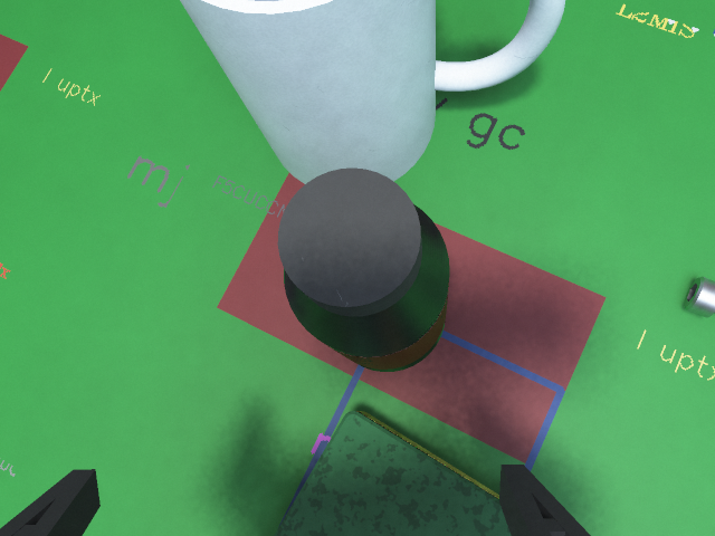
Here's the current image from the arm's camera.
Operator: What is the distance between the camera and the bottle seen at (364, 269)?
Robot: about 0.128 m
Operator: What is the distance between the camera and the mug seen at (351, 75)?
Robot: about 0.161 m
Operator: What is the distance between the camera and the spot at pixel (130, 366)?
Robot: about 0.237 m
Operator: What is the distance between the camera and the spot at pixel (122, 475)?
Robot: about 0.228 m
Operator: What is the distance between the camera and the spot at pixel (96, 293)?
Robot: about 0.246 m
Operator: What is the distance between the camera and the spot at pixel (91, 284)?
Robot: about 0.247 m
